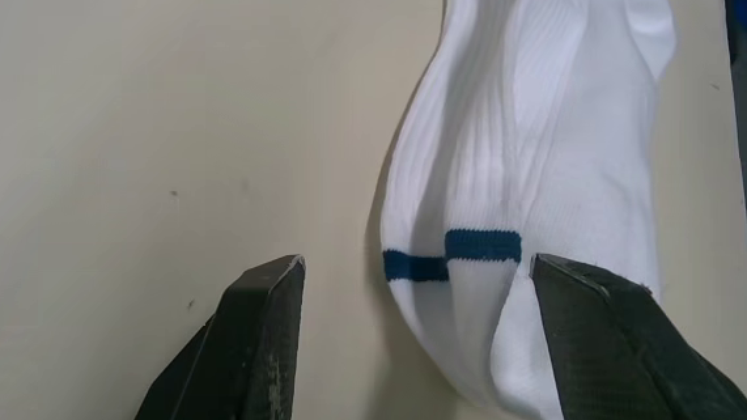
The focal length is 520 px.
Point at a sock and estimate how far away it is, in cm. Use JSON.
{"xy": [522, 152], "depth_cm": 13.7}
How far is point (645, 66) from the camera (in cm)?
18.2
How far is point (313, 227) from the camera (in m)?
0.136
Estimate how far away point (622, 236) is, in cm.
12.9
